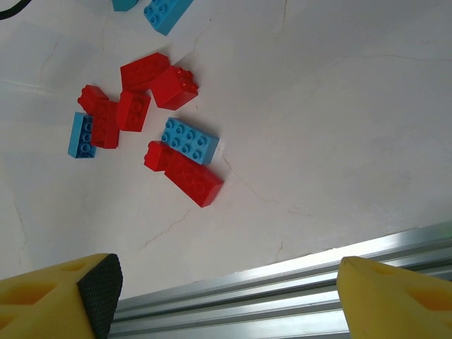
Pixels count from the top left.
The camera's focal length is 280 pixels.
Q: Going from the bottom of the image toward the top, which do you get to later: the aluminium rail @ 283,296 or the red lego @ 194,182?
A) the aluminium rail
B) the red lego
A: B
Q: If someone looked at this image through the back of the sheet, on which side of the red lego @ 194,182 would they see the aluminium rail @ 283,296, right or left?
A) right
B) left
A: B
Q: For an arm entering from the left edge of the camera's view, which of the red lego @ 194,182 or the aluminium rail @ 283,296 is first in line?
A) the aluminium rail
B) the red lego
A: B
